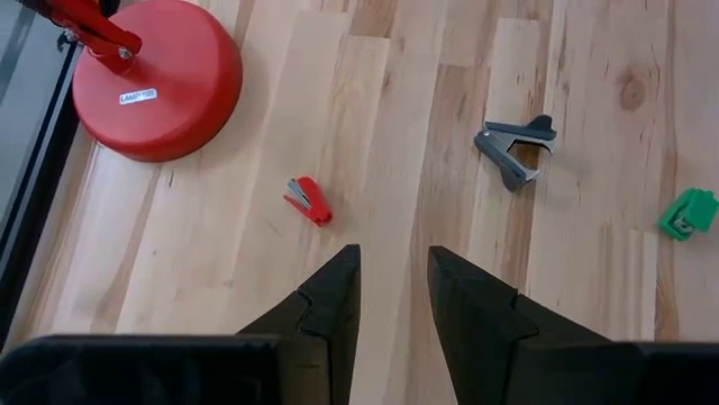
which is further from the gripper's fingertips, the green stapler at (688, 210) or the dark staple remover at (495, 149)? give the object's name.

green stapler

The small red stapler at (308, 200) is fixed in place; which horizontal direction should the dark staple remover at (495, 149) be shifted to reach it?

left

Would the fingertips undershoot the small red stapler at (308, 200) if the gripper advanced 9.8 in?

No.

